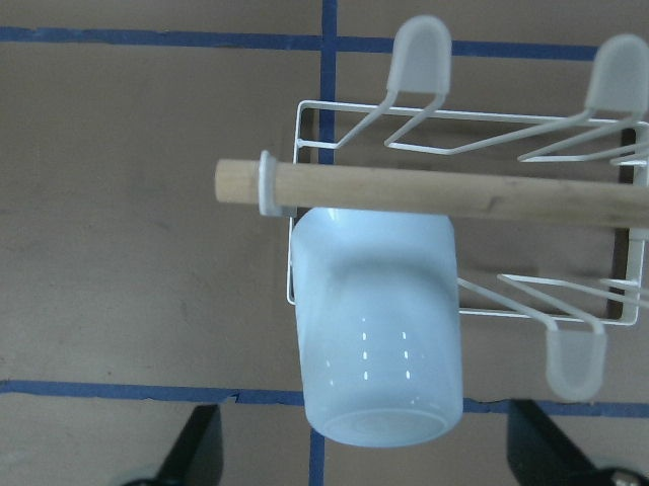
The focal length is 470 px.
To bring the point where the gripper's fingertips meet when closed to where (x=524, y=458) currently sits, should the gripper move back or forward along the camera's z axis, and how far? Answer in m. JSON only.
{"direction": "back", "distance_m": 0.027}

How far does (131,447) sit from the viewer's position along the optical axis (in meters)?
0.323

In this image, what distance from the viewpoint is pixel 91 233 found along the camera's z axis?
31.8 centimetres

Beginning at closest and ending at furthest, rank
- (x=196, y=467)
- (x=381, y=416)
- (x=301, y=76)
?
(x=196, y=467), (x=381, y=416), (x=301, y=76)

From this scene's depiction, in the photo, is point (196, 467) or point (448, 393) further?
point (448, 393)

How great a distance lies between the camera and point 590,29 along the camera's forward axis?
311 mm

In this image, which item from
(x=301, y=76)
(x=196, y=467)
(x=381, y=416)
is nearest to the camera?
(x=196, y=467)

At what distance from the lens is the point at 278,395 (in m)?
0.321

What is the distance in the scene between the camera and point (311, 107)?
31.2 centimetres

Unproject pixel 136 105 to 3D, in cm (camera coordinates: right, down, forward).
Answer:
(-12.7, -9.2, 31.5)

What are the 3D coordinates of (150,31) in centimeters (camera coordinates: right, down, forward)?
(-11.7, -14.1, 31.3)

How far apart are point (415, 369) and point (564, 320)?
0.665 feet

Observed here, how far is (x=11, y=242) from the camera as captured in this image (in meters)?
0.319

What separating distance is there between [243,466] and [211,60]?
0.276 metres

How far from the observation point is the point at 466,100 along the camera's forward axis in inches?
12.29

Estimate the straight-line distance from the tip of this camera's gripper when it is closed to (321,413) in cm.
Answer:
1.7

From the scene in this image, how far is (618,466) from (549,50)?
0.286 meters

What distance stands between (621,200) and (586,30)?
0.746ft

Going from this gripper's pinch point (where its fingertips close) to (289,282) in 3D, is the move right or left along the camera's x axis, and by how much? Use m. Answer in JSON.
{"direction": "left", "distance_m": 0.037}

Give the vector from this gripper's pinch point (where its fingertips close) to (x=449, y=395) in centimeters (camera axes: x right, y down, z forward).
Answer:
(3.1, -0.5, 0.4)

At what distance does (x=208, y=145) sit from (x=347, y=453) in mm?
229

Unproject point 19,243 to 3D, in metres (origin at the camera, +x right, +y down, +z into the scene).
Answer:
(-0.208, 0.000, 0.319)

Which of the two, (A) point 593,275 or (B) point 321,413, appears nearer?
(B) point 321,413

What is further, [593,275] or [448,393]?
[593,275]

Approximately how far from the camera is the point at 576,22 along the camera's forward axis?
1.019 feet

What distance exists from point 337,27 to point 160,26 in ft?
0.385

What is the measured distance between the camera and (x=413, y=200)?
0.142m
